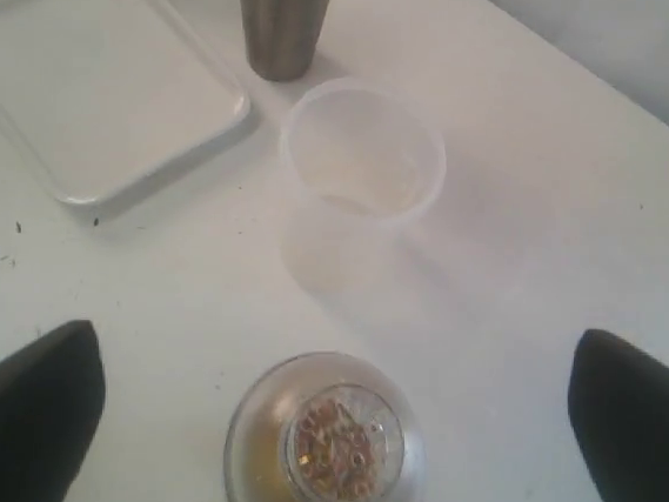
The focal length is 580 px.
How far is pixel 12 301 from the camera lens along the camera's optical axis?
1.325ft

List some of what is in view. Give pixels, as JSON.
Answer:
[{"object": "lid", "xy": [325, 444]}]

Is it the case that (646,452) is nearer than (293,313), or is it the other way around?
(646,452)

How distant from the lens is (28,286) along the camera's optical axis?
1.346 ft

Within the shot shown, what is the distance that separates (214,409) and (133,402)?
0.05 meters

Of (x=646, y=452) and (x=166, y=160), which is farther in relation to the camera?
(x=166, y=160)

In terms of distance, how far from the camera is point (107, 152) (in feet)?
1.51

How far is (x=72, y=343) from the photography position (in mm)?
109

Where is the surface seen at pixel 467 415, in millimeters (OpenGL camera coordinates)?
(94, -116, -416)

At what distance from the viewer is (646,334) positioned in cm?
46.6

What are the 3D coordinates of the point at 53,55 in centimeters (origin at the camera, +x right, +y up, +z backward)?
(-23.8, 16.6, -49.0)

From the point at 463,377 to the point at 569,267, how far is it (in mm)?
138

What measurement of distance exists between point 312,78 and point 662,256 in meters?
0.34

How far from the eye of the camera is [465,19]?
1.933ft

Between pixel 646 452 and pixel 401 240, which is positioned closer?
pixel 646 452

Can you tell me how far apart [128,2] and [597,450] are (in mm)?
544

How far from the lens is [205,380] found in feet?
1.31

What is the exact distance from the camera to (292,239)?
1.490ft
